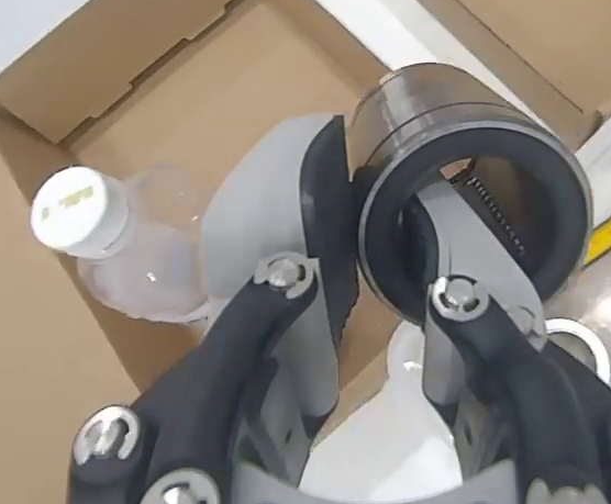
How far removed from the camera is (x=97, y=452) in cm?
8.1

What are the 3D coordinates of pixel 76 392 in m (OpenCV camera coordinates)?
(-0.126, 0.076, 0.321)

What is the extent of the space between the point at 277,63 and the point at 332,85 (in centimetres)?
5.0

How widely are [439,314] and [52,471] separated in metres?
0.310

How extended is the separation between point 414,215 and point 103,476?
0.074m

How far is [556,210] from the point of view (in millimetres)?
118

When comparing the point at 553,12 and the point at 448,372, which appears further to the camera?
the point at 553,12

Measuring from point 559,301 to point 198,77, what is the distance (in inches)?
11.97

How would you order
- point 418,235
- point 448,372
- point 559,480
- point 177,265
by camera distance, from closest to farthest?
point 559,480 → point 448,372 → point 418,235 → point 177,265

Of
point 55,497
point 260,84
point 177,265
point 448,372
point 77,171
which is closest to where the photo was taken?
point 448,372

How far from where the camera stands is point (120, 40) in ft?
1.271

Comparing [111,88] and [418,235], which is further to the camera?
[111,88]

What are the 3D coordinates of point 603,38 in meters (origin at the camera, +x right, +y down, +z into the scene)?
(0.201, -0.142, 0.317)

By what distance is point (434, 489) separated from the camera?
1.010 feet

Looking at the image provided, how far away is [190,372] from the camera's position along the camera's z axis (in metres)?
0.088

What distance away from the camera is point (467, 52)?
34.6 centimetres

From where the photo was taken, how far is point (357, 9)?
0.378 m

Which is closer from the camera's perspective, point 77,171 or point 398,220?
point 398,220

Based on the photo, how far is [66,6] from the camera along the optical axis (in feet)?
5.167

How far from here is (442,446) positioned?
0.310 m

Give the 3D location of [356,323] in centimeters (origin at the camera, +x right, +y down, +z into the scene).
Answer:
(3.2, 4.4, 33.8)

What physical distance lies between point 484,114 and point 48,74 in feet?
1.200

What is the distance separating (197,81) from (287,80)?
75 mm
